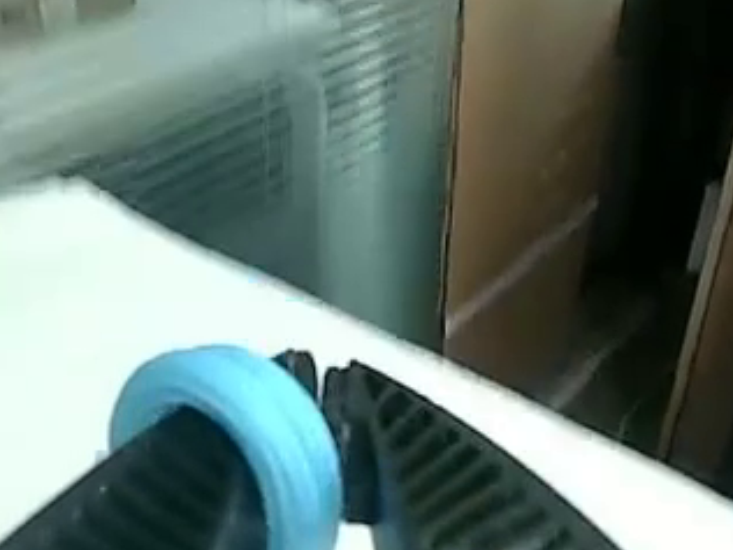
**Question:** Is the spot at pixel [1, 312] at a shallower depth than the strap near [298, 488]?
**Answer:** No.

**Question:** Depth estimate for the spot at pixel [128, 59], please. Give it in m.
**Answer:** 0.928 m.

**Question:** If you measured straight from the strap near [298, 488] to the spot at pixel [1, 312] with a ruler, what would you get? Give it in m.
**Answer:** 0.633 m.

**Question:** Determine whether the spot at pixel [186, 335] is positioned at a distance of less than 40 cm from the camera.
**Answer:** No.

